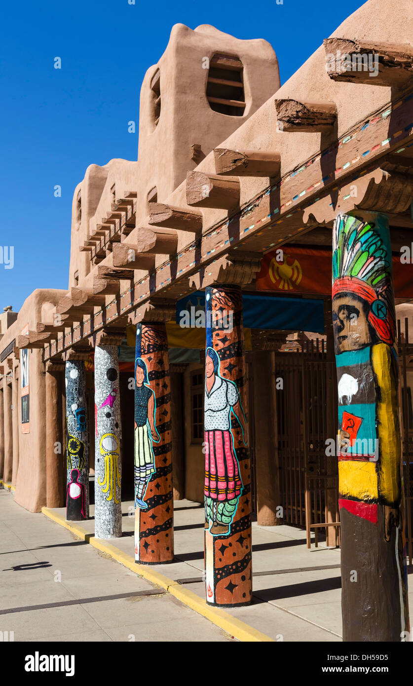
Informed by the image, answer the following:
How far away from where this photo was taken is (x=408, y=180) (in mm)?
4355

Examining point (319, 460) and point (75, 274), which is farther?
point (75, 274)

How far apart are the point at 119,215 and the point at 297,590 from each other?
8.98 m

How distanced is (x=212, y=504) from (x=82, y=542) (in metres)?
5.40

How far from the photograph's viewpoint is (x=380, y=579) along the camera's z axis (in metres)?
4.25

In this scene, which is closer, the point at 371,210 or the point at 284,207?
the point at 371,210

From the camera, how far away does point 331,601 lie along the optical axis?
6.54 metres

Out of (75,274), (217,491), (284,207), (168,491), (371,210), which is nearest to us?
(371,210)

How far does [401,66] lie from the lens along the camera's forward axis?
3.79 meters

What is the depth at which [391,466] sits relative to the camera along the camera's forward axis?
439 cm

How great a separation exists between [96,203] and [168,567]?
35.9ft

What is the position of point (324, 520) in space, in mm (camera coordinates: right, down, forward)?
(1819, 2737, 10477)

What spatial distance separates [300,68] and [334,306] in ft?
6.60

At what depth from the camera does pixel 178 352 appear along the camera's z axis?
13.7 meters

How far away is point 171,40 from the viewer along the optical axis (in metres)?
9.06

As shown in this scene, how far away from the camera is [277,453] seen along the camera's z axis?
37.2ft

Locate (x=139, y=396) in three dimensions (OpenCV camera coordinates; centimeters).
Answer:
(-86, 69, 878)

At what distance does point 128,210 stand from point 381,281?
9.43 m

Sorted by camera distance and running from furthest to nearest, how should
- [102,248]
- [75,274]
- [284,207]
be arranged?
[75,274] > [102,248] > [284,207]

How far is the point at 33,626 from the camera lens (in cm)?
635

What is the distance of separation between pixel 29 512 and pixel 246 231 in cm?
1180

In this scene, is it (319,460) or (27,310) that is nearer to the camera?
(319,460)

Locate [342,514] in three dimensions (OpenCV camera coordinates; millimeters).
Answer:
(908, 1150, 4543)
